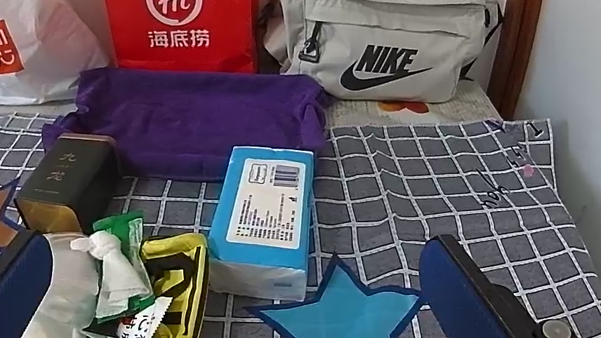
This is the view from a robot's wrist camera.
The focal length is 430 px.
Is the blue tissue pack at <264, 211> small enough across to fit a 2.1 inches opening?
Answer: No
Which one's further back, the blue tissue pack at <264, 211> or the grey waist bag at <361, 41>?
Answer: The grey waist bag
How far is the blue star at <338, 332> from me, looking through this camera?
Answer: 33.3 centimeters
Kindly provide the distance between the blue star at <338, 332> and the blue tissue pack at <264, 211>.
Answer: 13.2 centimeters
